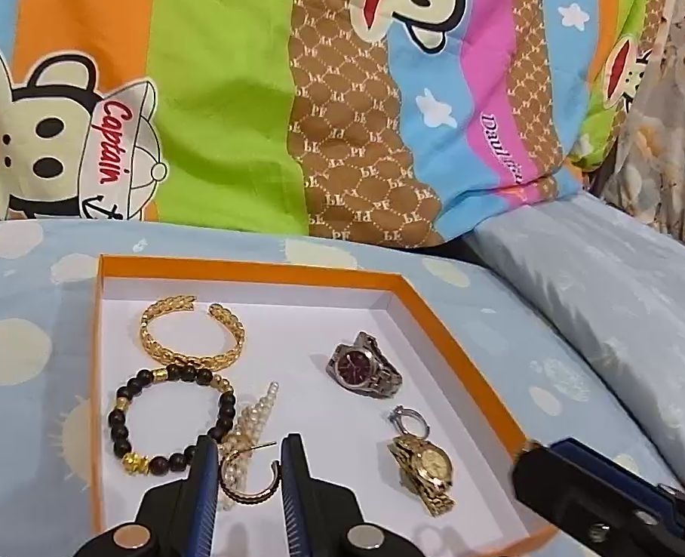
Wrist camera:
Prompt: What is the distance between the camera and the point at <128, 183>? (Unit: inches)
Response: Roughly 14.9 in

Prompt: 7 in: is the point at <102, 306> farther than that from the camera? Write 1 for yes and 0 for no.
Response: 1

Prompt: What distance is the point at <68, 548> from the camera at? (Unit: inches)
Response: Roughly 5.1 in

Prompt: camera to the point at <419, 114> distance pls
(Unit: inches)
Response: Roughly 21.7 in

Prompt: Camera-to-point at <456, 473> range? (Unit: inches)
Response: Roughly 9.1 in

